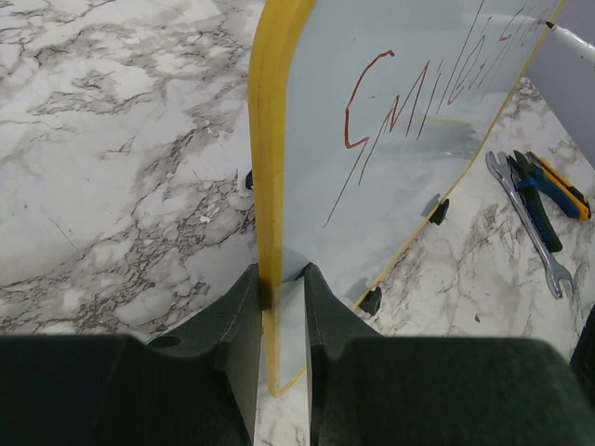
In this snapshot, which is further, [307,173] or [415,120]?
[415,120]

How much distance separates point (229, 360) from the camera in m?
0.071

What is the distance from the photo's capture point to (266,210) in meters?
0.098

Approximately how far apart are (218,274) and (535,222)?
44.8 cm

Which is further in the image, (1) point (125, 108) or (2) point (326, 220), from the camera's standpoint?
(1) point (125, 108)

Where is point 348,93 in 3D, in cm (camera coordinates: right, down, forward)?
(1.2, -3.4, 9.2)

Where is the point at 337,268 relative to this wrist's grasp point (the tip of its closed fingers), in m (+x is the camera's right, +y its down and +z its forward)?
(0.025, 0.002, 0.037)

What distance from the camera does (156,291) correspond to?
0.273 metres

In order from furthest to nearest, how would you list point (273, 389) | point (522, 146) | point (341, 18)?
1. point (522, 146)
2. point (273, 389)
3. point (341, 18)

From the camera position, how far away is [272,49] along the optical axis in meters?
0.067

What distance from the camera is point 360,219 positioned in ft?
0.547

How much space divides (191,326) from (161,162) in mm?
250

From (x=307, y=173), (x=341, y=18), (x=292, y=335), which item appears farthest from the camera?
(x=292, y=335)

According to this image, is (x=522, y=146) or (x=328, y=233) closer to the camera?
(x=328, y=233)

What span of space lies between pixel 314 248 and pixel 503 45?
150 millimetres

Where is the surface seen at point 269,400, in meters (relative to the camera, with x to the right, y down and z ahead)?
(-0.025, 0.136, 0.284)

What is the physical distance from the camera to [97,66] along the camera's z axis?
0.307 metres

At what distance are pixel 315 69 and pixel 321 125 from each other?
0.055ft

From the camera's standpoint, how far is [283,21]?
64mm

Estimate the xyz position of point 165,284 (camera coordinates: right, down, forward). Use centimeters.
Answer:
(-10.3, 4.4, 27.7)

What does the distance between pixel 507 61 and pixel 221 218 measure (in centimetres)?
23.4

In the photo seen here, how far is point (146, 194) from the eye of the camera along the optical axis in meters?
0.291

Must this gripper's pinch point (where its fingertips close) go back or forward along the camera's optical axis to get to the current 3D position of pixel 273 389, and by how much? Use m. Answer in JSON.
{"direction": "forward", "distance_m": 0.093}

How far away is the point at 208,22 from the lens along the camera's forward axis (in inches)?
14.63

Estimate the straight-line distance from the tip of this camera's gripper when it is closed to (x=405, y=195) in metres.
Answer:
0.102

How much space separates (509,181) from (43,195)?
54.7cm

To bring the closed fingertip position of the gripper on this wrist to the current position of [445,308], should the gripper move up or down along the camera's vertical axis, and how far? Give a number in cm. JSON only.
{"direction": "down", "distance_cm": 7.0}
